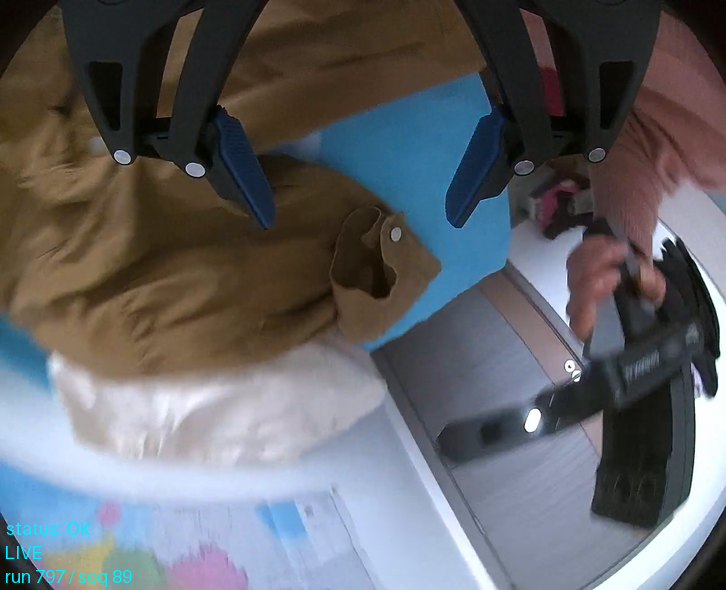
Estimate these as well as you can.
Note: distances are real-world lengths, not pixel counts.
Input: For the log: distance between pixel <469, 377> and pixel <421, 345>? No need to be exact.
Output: ~12 inches
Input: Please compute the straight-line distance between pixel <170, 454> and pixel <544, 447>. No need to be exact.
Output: Straight line: 50 inches.
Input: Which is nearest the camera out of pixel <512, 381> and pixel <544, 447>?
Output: Pixel <544, 447>, it seems.
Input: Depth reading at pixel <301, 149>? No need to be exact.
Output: Depth: 8 inches.
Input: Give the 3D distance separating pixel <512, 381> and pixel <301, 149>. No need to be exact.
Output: That's roughly 50 inches.
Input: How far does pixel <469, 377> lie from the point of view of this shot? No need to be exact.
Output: Depth: 48 inches.
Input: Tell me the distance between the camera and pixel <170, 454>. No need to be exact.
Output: That's 10 inches.
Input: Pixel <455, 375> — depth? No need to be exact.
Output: About 49 inches from the camera.
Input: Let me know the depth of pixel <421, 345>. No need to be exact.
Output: 56 inches or so.
